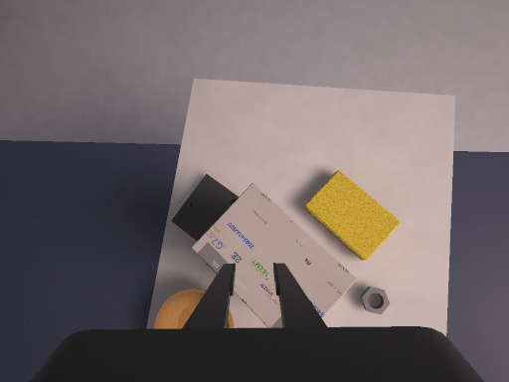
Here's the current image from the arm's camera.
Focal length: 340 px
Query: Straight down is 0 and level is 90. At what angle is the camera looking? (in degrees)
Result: 14°
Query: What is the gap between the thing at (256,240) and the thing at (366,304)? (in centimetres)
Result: 4.9 centimetres
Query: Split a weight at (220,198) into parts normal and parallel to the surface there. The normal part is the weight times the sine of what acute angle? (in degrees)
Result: 90°
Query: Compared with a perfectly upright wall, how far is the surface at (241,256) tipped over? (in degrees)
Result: 90°
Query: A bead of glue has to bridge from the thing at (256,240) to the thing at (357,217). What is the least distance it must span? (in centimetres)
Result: 3.8 centimetres
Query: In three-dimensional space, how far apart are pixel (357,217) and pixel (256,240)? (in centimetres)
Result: 22.5 centimetres
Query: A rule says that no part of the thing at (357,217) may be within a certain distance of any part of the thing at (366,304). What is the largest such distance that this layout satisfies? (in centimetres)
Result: 3.6 centimetres
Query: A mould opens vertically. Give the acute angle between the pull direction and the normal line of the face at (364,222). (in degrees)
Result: 0°
